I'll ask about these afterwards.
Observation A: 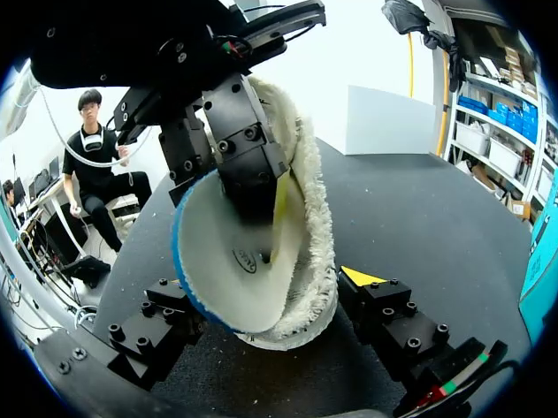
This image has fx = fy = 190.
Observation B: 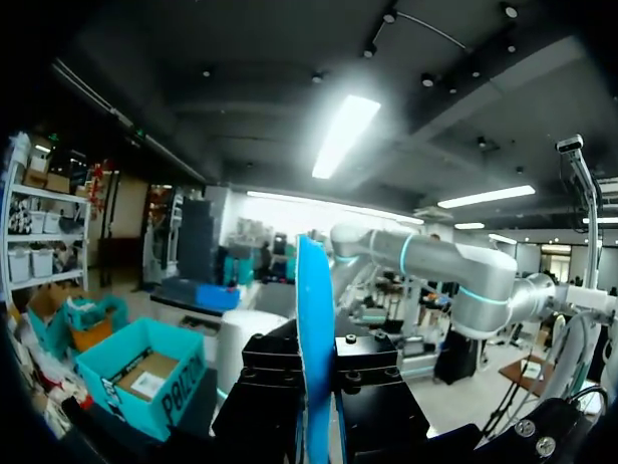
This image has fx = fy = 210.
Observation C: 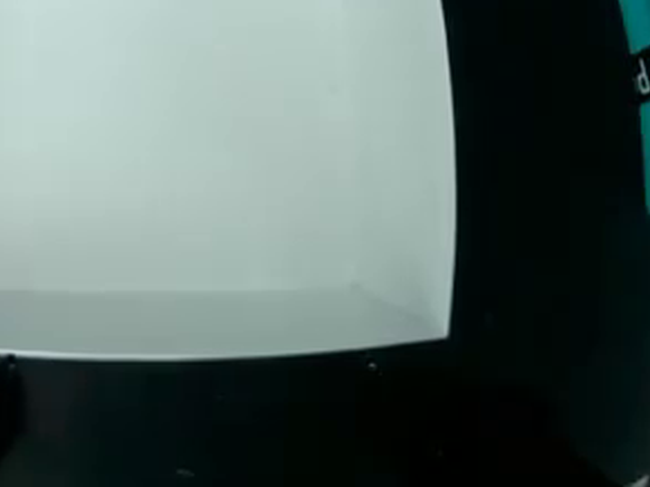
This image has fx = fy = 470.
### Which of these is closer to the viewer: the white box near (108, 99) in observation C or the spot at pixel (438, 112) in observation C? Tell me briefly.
The spot at pixel (438, 112) in observation C, it seems.

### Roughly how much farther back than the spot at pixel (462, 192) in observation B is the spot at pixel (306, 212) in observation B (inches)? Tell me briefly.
Around 55.4 inches, I think.

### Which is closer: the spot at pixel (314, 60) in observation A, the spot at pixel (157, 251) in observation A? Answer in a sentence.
The closer one is the spot at pixel (157, 251) in observation A.

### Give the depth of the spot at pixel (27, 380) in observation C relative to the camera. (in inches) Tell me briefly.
Estimated at 12.1 inches.

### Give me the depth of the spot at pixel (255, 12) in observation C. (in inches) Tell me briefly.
About 12.9 inches from the camera.

